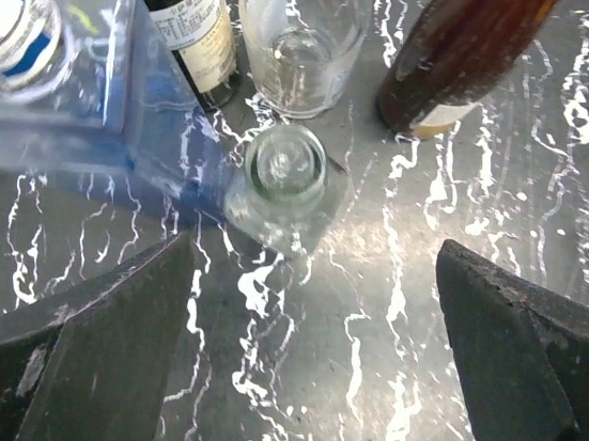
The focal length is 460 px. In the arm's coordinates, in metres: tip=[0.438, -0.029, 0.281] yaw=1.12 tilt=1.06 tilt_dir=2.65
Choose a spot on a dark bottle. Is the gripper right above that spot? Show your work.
Dark bottle: pixel (479, 21)
Going straight down, the gripper lands at: (292, 262)
Error right in the image: about 0.096 m
Error up in the image: about 0.127 m
Image right, in the arm's axes = (cos(yaw), sin(yaw)) = (cos(1.12), sin(1.12)) = (0.436, 0.900)
Image up, in the arm's axes = (-sin(yaw), cos(yaw)) = (-0.900, 0.436)
Move = error right * image right + error up * image up = 0.096 * (0.436, 0.900) + 0.127 * (-0.900, 0.436) = (-0.072, 0.142) m
Goal = tip + move = (0.438, -0.029) + (-0.072, 0.142) = (0.366, 0.113) m
Length of the move = sqrt((-0.072)^2 + 0.142^2) = 0.159 m
Lined up (within 0.02 m)? 0.159 >= 0.02, so no
